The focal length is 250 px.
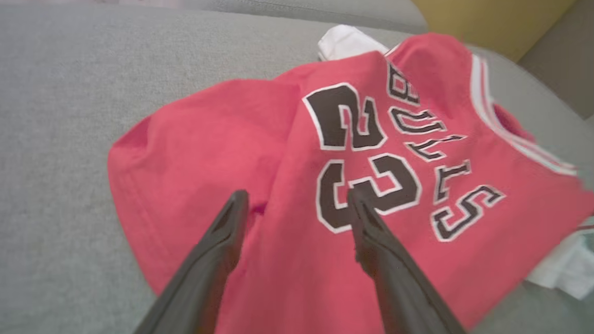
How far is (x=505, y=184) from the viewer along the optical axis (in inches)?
7.60

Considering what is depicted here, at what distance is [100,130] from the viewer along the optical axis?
159mm

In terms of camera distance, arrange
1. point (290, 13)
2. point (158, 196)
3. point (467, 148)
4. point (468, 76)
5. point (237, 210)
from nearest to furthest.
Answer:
point (237, 210) < point (158, 196) < point (467, 148) < point (468, 76) < point (290, 13)

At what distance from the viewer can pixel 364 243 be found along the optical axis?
82mm

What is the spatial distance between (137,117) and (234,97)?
0.071m

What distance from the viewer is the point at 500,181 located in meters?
0.195

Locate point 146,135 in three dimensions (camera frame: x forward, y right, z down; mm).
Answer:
(141, -85, -18)

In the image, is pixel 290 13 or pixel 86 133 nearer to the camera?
pixel 86 133

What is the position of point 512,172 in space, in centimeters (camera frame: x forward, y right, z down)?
(20.4, 18.0, 0.5)

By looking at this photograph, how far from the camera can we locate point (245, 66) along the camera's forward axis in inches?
9.24

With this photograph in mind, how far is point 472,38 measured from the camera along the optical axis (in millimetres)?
627

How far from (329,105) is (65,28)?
0.842ft

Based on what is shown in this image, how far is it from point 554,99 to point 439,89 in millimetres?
362

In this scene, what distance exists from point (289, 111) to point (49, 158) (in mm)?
144

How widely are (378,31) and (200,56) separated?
0.299 metres

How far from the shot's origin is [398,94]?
21.2cm

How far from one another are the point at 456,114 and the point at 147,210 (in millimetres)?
264

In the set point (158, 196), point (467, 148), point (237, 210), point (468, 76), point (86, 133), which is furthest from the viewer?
point (468, 76)

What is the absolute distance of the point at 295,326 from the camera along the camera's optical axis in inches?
4.23

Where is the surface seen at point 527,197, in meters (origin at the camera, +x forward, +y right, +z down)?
(0.181, 0.173, 0.023)

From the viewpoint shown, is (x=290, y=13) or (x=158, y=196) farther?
(x=290, y=13)

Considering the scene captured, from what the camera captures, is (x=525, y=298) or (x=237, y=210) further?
(x=525, y=298)

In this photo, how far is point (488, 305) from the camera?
13.9cm
